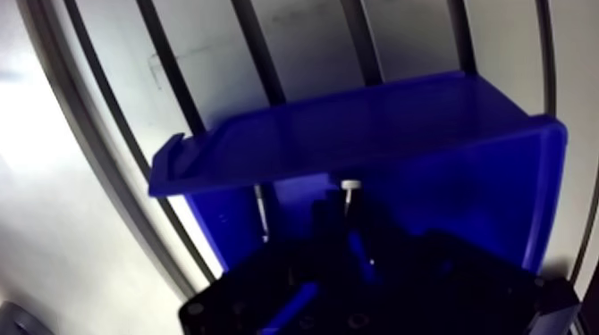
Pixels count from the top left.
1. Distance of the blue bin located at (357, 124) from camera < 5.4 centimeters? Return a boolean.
false
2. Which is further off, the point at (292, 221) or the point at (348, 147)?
point at (292, 221)
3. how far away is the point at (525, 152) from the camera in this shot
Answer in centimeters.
11.2
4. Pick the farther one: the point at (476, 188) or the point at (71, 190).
point at (71, 190)
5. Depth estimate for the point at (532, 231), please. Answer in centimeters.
11.4
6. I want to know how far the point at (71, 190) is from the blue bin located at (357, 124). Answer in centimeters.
20.8
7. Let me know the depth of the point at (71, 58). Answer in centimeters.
17.2
